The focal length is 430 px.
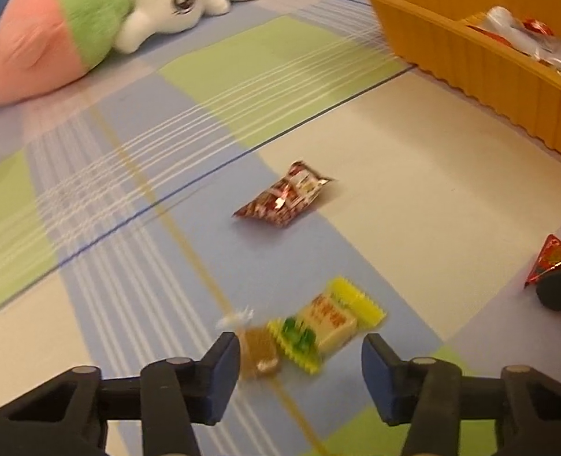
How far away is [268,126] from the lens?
0.972ft

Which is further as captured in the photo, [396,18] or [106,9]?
[106,9]

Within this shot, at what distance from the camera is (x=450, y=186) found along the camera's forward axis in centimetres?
23.4

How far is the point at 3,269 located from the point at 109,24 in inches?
10.39

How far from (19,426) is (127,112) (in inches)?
12.84

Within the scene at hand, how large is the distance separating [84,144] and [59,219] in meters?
0.084

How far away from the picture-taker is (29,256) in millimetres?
258

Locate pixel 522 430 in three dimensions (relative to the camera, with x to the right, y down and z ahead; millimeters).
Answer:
(42, 36, 61)

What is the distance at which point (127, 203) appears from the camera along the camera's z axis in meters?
0.271

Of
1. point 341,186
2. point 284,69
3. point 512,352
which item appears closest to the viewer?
point 512,352

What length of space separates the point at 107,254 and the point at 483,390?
8.73 inches

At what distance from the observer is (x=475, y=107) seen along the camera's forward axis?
277 millimetres

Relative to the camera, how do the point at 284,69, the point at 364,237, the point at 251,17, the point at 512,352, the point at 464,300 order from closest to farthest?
the point at 512,352, the point at 464,300, the point at 364,237, the point at 284,69, the point at 251,17

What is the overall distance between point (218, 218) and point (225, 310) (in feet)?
0.202

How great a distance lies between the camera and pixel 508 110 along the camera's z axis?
0.251 metres

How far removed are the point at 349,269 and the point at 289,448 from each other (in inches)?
3.62

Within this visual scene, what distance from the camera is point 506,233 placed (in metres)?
0.207

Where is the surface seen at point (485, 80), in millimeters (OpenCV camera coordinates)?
(132, -98, 248)

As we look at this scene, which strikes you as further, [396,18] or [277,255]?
[396,18]

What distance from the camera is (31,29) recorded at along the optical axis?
0.318m

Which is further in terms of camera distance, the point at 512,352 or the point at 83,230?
the point at 83,230

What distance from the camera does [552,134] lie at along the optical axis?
0.224 m

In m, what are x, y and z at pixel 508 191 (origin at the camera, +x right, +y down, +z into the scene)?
(0.132, -0.022, 0.225)
